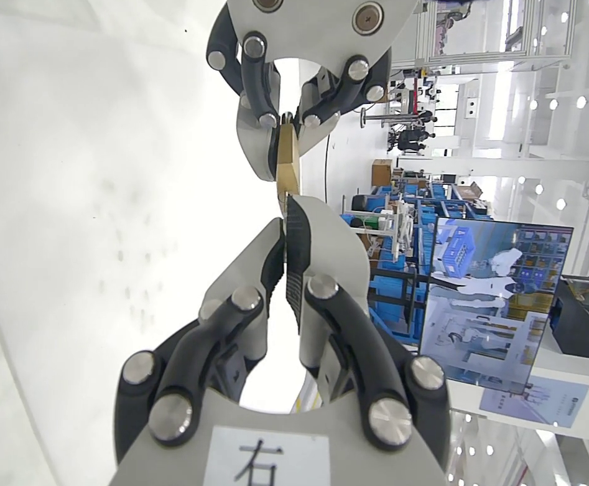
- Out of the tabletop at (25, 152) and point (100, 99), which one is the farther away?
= point (100, 99)
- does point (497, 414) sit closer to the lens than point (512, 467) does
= Yes.
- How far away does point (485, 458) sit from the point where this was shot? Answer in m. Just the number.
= 7.45
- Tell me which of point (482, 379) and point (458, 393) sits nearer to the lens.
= point (482, 379)
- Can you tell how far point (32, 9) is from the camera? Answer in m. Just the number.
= 0.12
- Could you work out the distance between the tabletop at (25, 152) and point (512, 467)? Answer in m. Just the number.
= 10.36
